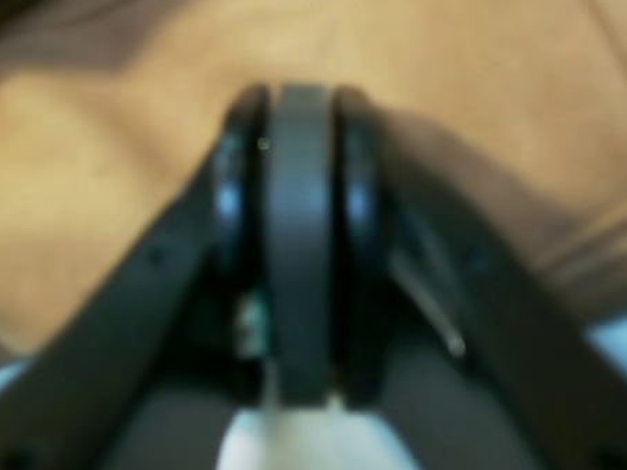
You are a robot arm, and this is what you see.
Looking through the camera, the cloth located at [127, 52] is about 0.154 metres away.
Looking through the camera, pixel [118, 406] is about 0.065 metres away.
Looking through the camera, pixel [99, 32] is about 0.157 metres away.
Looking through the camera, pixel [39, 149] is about 0.155 metres away.
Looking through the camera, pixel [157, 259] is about 0.085 metres away.
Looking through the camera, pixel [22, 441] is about 0.061 metres away.
